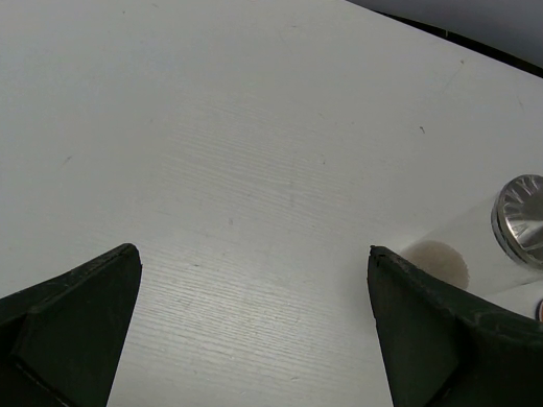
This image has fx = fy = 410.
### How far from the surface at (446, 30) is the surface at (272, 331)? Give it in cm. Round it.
51 centimeters.

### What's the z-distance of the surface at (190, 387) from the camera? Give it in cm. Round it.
31 centimeters.

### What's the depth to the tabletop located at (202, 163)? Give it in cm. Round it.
39 centimeters.

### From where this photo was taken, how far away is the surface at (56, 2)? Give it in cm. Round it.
43 centimeters.

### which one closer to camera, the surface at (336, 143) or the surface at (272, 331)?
The surface at (272, 331).

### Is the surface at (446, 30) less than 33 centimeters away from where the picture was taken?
No.

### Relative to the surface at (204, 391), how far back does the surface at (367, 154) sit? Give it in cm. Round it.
13 centimeters.

